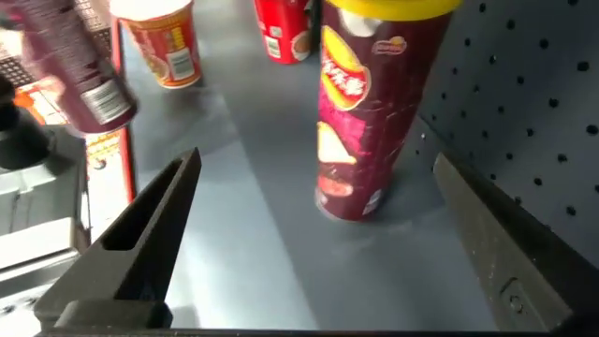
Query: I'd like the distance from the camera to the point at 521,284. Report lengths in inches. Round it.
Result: Approximately 3 inches.
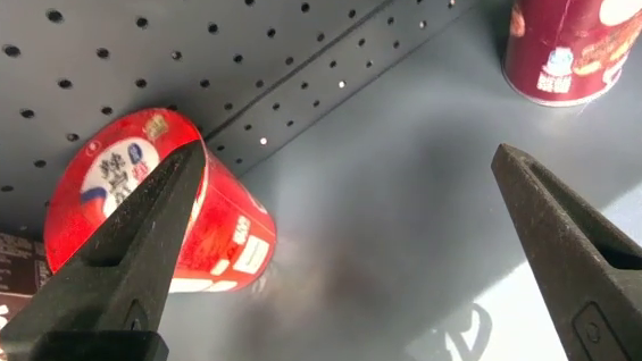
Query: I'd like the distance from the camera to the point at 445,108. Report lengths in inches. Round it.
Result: Approximately 10 inches.
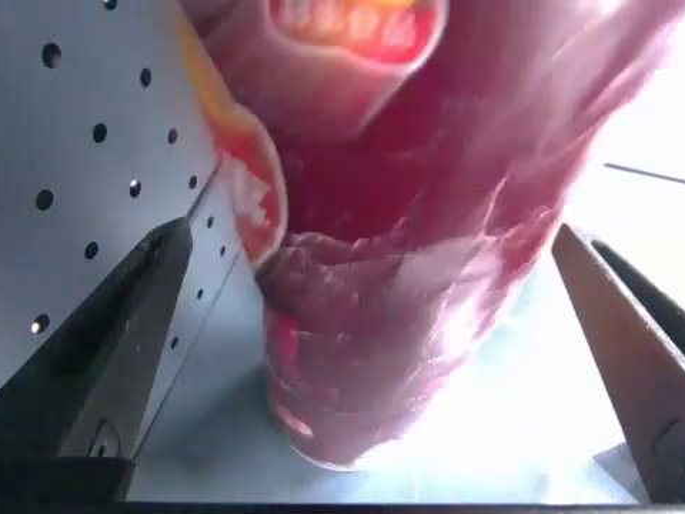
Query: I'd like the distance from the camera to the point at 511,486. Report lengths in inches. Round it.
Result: Approximately 7 inches.
